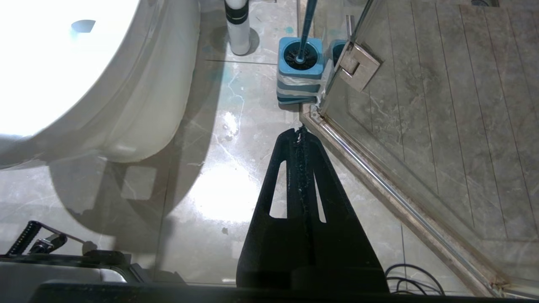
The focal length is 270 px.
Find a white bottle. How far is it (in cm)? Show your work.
Pixel: (236, 23)
Edge pixels: (227, 27), (249, 26)
Size in pixels = sqrt((249 - 227)^2 + (27 - 26)^2) = 22 px
Real size: about 5.5 cm
Depth = focal length * real size / size in pixels = 270 * 5.5 / 22 = 67.5 cm
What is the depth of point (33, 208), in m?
0.64
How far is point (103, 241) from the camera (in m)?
0.62
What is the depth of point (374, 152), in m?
0.59
